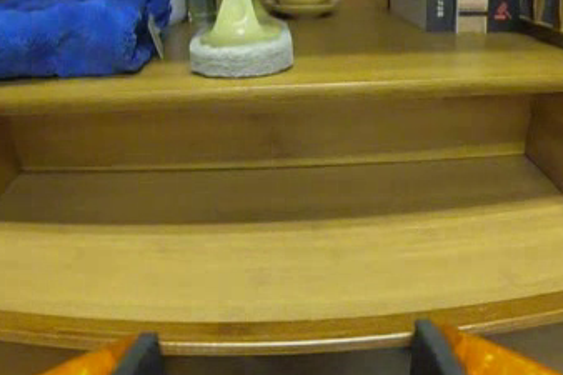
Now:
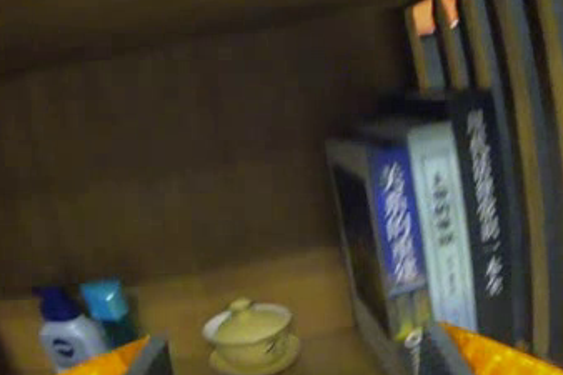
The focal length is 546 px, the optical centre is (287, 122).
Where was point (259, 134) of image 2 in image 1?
out of view
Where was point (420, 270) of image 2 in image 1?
out of view
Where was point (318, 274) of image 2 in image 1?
out of view
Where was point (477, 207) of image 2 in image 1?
out of view
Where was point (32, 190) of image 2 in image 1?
out of view
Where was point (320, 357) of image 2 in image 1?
[354, 17]
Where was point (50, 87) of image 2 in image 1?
out of view
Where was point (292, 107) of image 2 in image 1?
out of view
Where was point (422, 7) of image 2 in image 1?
out of view
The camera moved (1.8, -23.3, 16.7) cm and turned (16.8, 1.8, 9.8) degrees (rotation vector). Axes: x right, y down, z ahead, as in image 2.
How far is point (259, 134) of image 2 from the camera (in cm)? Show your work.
Same point in image 1: out of view, so can't triangulate
Depth by eye ≈ 54.3 cm
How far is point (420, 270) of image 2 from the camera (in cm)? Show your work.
Same point in image 1: out of view, so can't triangulate
Depth by eye ≈ 37.5 cm
